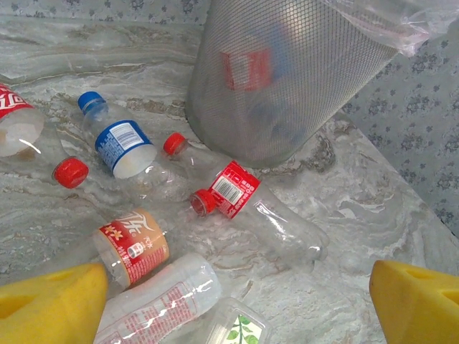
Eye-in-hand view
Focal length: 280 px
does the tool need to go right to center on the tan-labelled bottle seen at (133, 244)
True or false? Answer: false
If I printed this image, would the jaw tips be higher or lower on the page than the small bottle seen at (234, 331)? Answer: In the image, the jaw tips appear higher than the small bottle seen at (234, 331).
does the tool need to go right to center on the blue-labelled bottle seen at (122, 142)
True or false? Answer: false
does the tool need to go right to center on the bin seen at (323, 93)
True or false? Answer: true
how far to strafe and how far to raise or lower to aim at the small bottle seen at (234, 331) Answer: 0.1 in to the left and 6.3 in down.
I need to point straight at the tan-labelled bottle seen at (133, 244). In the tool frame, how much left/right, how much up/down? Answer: To line the gripper up with the tan-labelled bottle seen at (133, 244) in its own frame, it should move 3.6 in to the left and 3.6 in down.
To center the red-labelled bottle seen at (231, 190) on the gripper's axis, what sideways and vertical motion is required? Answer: In the gripper frame, pointing the fingers straight at the red-labelled bottle seen at (231, 190) calls for a shift of 0.2 in to the left and 3.6 in down.
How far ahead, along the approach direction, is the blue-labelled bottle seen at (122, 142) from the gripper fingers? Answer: That'd be 8.8 in.
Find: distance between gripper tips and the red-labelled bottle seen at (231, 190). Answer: It measures 9.5 in.
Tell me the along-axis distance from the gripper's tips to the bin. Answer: 10.0 in in the pointing direction.
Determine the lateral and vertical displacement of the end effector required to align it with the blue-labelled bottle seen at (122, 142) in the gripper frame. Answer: It's 4.9 in to the left and 1.3 in down.
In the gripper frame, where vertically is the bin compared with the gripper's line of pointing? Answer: Estimate: 0.6 in up.
